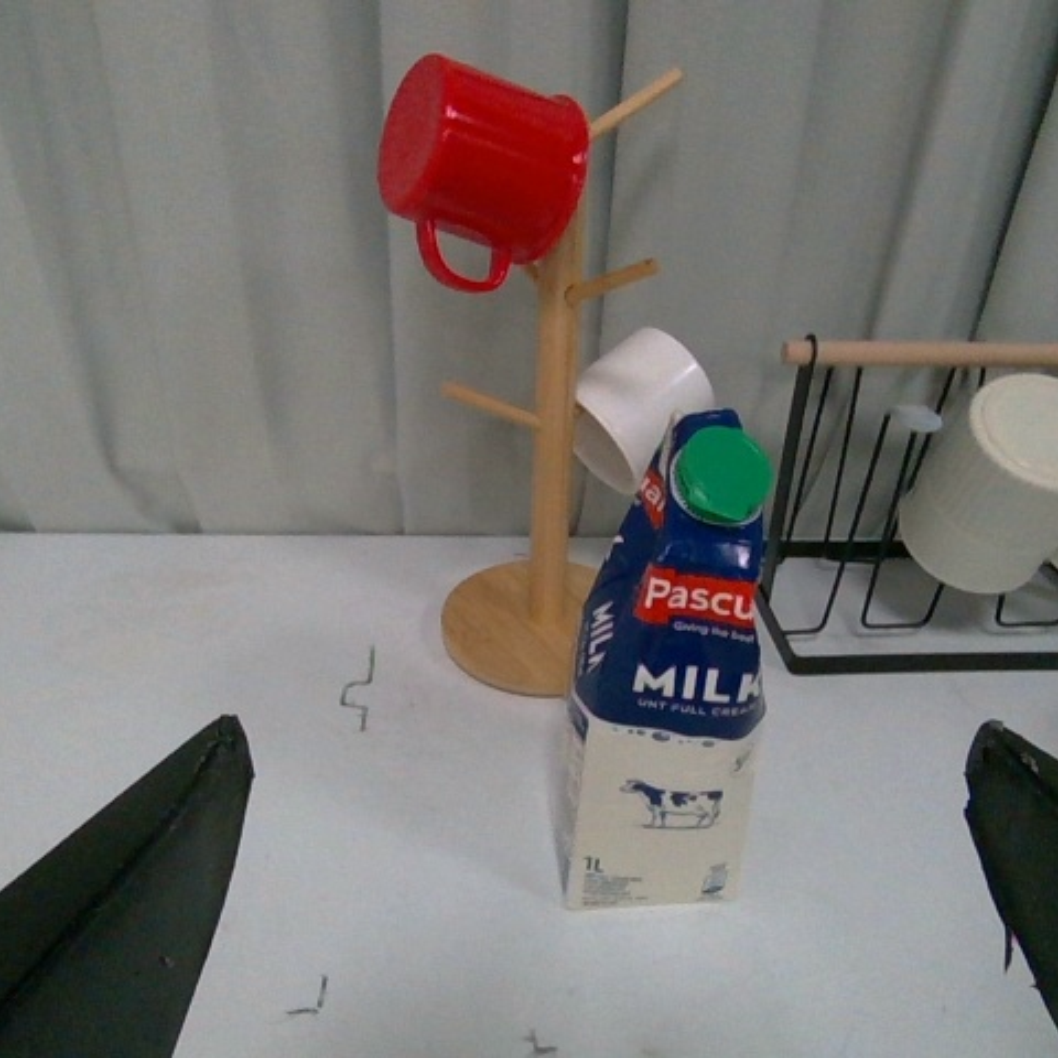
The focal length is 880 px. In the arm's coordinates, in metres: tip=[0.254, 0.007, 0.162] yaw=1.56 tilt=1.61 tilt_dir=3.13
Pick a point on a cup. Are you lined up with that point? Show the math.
Cup: pixel (483, 155)
Going straight down, the gripper lands: below the picture
Gap right in the picture ≈ -0.021 m
Gap up in the picture ≈ 0.307 m
Picture right, in the arm's axes = (cos(yaw), sin(yaw)) = (cos(1.56), sin(1.56)) = (0.011, 1.000)
Picture up, in the arm's axes = (-sin(yaw), cos(yaw)) = (-1.000, 0.011)
Move = gap right * picture right + gap up * picture up = -0.021 * (0.011, 1.000) + 0.307 * (-1.000, 0.011) = (-0.307, -0.018) m
New position = tip + move = (0.254, 0.007) + (-0.307, -0.018) = (-0.053, -0.011) m
Distance to move = sqrt((-0.307)^2 + (-0.018)^2) = 0.308 m
Lined up (within 0.02 m)? 0.308 >= 0.02, so no
